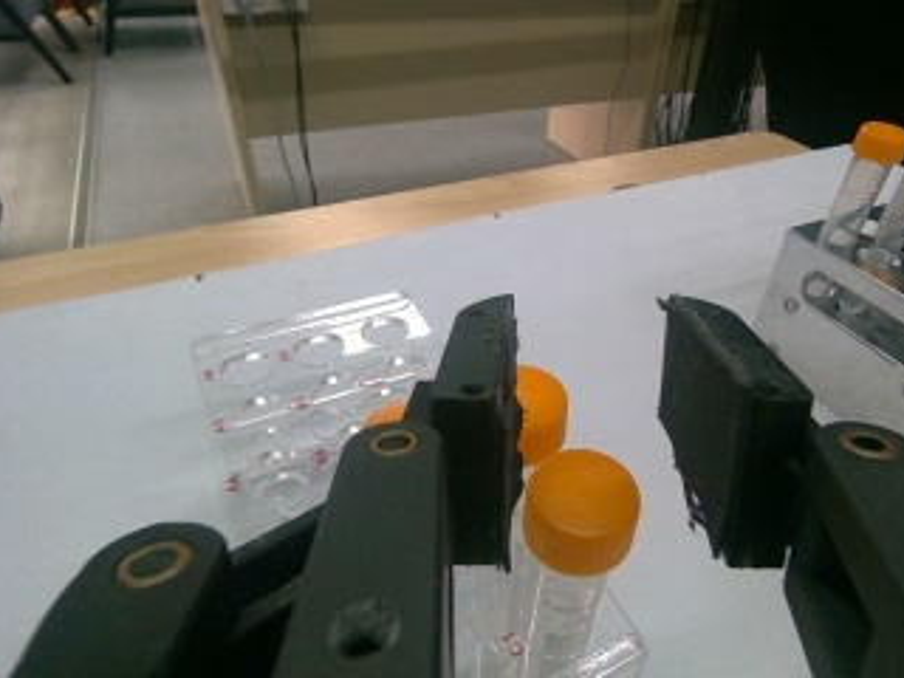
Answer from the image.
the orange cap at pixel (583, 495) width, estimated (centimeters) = 1.8
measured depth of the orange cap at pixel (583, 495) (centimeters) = 10.0
